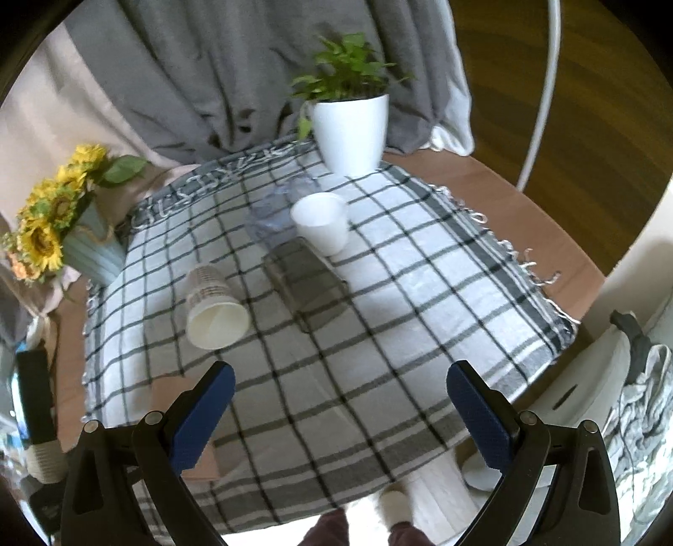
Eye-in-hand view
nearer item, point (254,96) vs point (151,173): point (254,96)
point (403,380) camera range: 236 millimetres
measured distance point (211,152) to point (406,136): 410 millimetres
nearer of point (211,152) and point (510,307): point (510,307)
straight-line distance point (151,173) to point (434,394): 655 millimetres
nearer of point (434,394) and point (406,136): point (434,394)
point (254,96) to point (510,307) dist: 534 millimetres
